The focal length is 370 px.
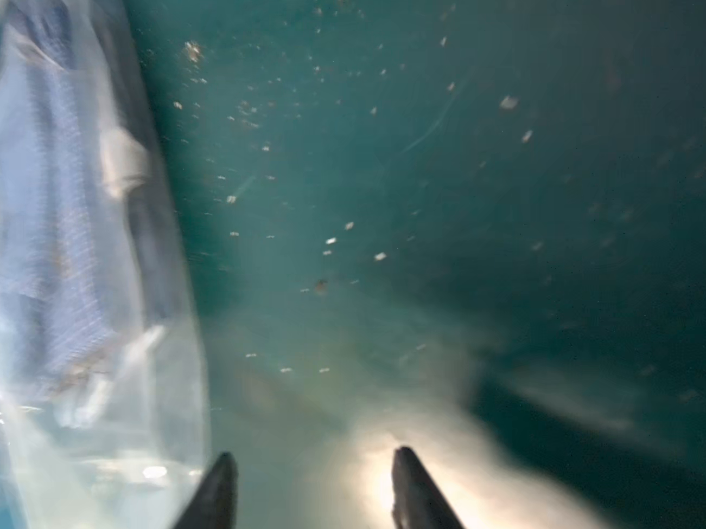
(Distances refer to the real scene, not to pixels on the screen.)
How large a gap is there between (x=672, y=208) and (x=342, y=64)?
93 mm

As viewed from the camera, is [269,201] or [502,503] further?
[269,201]

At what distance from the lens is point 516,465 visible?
99 mm

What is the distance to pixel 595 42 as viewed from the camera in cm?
8.5

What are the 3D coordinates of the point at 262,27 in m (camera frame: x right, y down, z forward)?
(-0.036, -0.087, 0.143)

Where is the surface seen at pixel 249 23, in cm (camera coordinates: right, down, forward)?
(-4.3, -9.2, 14.7)

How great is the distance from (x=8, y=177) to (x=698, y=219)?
12.22 inches

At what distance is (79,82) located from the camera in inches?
7.05

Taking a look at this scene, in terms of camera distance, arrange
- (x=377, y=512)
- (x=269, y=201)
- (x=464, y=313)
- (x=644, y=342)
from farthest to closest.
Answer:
(x=269, y=201)
(x=377, y=512)
(x=464, y=313)
(x=644, y=342)

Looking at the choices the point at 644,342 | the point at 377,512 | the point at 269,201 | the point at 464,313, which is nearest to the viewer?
the point at 644,342

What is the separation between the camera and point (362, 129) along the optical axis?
120 mm

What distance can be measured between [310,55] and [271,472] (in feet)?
0.526

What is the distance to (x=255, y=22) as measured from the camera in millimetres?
146

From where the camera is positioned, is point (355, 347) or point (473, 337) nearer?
point (473, 337)

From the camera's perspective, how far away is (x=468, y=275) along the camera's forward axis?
103 millimetres

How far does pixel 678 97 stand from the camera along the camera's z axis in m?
0.079

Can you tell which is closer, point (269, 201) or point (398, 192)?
point (398, 192)

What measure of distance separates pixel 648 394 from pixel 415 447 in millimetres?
59

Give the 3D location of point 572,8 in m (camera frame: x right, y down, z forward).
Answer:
(0.046, -0.051, 0.087)

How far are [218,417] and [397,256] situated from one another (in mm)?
135

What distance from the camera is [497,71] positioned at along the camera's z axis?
96mm

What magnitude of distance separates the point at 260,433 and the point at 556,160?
14.9 centimetres

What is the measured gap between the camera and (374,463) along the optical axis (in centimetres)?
12.5
